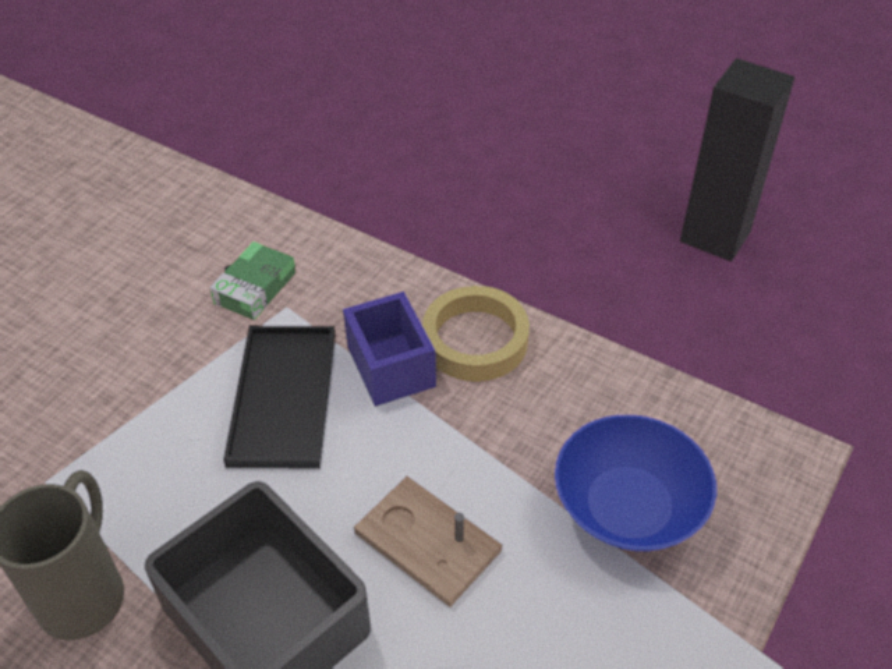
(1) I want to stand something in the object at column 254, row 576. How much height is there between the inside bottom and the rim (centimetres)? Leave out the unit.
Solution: 5
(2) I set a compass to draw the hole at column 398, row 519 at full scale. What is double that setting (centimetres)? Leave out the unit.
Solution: 3
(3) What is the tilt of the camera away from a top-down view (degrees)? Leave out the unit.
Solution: 42
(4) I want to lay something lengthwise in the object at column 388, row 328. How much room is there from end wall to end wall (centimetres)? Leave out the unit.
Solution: 6
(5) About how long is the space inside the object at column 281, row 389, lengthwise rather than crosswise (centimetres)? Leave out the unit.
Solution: 15
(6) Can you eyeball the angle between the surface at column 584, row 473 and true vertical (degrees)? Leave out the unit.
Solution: 48
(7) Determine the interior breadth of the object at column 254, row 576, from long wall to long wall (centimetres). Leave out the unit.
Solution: 10
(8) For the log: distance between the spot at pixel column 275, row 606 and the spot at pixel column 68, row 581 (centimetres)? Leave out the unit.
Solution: 15
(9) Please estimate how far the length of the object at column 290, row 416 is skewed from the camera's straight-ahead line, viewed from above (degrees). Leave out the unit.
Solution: 1
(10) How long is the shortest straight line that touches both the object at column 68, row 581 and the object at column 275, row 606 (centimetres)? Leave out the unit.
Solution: 3
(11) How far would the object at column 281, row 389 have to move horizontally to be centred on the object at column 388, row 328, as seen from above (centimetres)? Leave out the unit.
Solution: 10
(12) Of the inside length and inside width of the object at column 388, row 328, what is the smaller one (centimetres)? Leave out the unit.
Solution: 5
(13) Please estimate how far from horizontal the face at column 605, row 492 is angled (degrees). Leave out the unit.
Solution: 0
